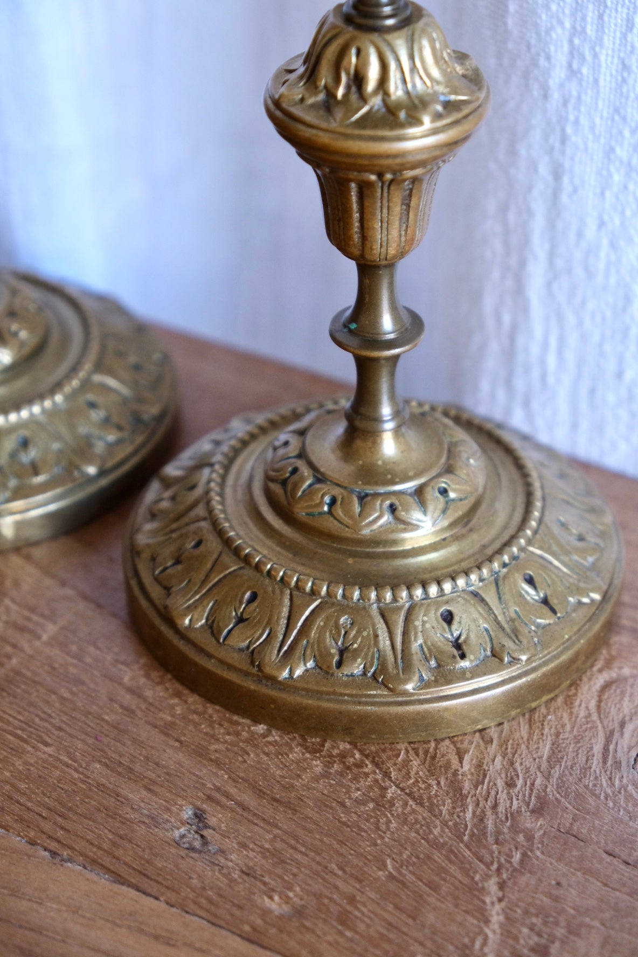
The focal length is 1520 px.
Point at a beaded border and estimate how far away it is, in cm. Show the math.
Pixel: (370, 591)
Opposite edges: (207, 503), (536, 528)
Size in pixels = sqrt((536 - 207)**2 + (528 - 503)**2) = 330 px
Real size ~ 8.5 cm
Depth = focal length * real size / size in pixels = 1520 * 8.5 / 330 = 39.2 cm
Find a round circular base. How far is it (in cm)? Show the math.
Pixel: (373, 596)
Opposite edges: (128, 585), (614, 600)
Size in pixels = sqrt((614 - 128)**2 + (600 - 585)**2) = 486 px
Real size ~ 12.4 cm
Depth = focal length * real size / size in pixels = 1520 * 12.4 / 486 = 38.8 cm
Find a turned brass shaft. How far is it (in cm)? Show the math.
Pixel: (377, 347)
Opposite edges: (375, 430), (377, 265)
Size in pixels = sqrt((377 - 375)**2 + (430 - 265)**2) = 165 px
Real size ~ 4.1 cm
Depth = focal length * real size / size in pixels = 1520 * 4.1 / 165 = 37.8 cm
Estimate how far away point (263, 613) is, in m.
0.384
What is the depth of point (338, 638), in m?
0.377
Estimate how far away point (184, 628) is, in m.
0.393
